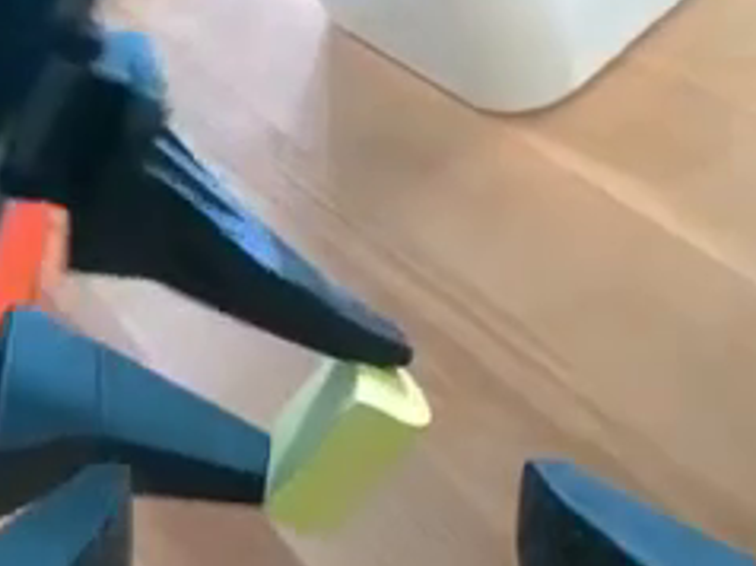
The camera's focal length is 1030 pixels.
* **the light green block at (351,421) size along longest axis:** 1.4 inches
* **the light green block at (351,421) z distance from camera:** 7.3 inches
* **width across the light green block at (351,421):** 1.0 inches
